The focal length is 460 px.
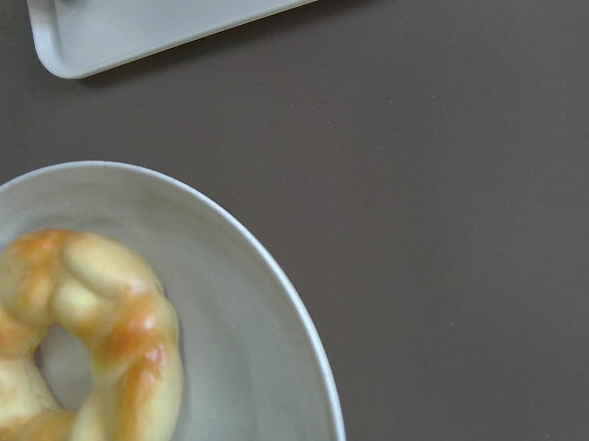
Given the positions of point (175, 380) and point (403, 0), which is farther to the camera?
point (403, 0)

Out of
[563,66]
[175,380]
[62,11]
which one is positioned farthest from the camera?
[62,11]

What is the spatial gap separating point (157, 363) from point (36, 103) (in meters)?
0.30

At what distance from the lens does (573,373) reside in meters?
0.27

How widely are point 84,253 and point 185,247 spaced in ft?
0.12

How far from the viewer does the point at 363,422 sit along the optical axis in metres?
0.31

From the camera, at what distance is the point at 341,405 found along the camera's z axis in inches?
12.32

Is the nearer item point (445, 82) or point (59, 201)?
point (59, 201)

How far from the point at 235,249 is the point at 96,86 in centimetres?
25.7

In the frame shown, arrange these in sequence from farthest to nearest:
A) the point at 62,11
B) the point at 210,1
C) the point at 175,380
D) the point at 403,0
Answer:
the point at 62,11 → the point at 210,1 → the point at 403,0 → the point at 175,380

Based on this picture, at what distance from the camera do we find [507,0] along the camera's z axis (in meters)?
0.27

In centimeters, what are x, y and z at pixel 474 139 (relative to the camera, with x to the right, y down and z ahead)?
(11.1, -5.0, 28.2)

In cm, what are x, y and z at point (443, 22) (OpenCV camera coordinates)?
(9.2, -12.3, 28.4)

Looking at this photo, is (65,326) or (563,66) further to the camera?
(563,66)

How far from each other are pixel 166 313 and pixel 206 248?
30 millimetres

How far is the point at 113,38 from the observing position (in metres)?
0.35

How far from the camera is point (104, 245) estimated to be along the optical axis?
7.13 inches

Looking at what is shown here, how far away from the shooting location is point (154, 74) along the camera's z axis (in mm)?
344

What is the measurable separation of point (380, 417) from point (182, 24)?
1.004 ft

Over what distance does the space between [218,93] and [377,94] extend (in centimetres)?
11.3

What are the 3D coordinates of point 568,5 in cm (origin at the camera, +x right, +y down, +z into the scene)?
(15.9, -12.5, 26.4)

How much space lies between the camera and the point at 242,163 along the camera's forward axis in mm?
327

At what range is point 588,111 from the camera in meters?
0.26
